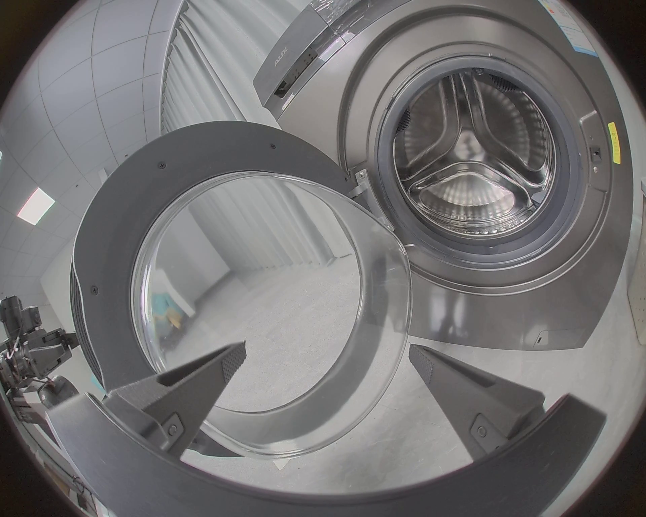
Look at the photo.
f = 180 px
The actual distance between pixel (356, 176) and pixel (444, 181) is close to 0.34 meters.
The actual distance between pixel (310, 124) and pixel (287, 116) is close to 0.06 meters.
The actual distance between pixel (423, 266) and pixel (424, 225) is close to 0.09 meters.
Looking at pixel (435, 167) and pixel (423, 266), what sits nearer the lens is pixel (423, 266).
Seen from the camera, pixel (424, 225) lies at a depth of 0.30 meters.
From where the picture was taken, pixel (356, 176) is about 0.31 meters away.
